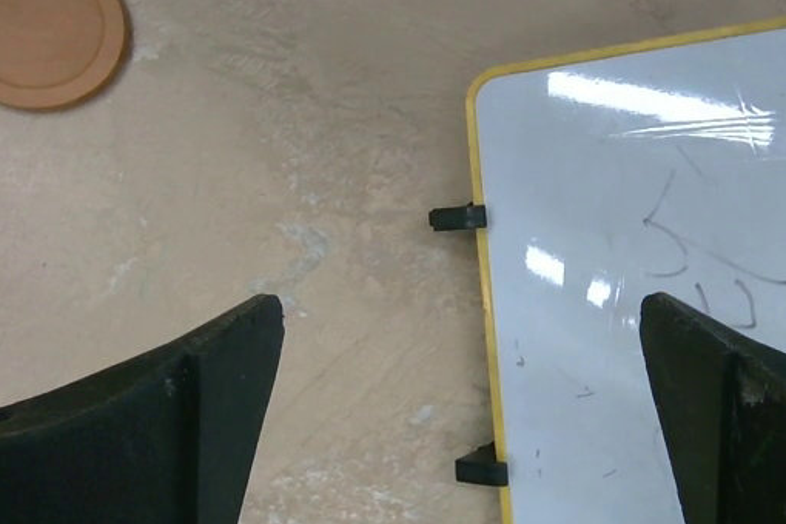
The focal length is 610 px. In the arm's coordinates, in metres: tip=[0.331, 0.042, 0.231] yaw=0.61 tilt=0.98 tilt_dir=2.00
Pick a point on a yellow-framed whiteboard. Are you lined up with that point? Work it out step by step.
Yellow-framed whiteboard: at (688, 279)
Going straight down, the gripper lands at: (371, 290)
Error right in the picture ≈ 0.156 m
Error up in the picture ≈ 0.005 m
Picture right, in the arm's axes = (cos(yaw), sin(yaw)) = (cos(0.61), sin(0.61)) = (0.820, 0.573)
Picture up, in the arm's axes = (-sin(yaw), cos(yaw)) = (-0.573, 0.820)
Move = error right × picture right + error up × picture up = 0.156 × (0.820, 0.573) + 0.005 × (-0.573, 0.820) = (0.125, 0.093) m
Goal = tip + move = (0.331, 0.042) + (0.125, 0.093) = (0.456, 0.135) m
Length of the move = √(0.125² + 0.093²) = 0.156 m
Lined up (within 0.02 m)? 0.156 ≥ 0.02, so no
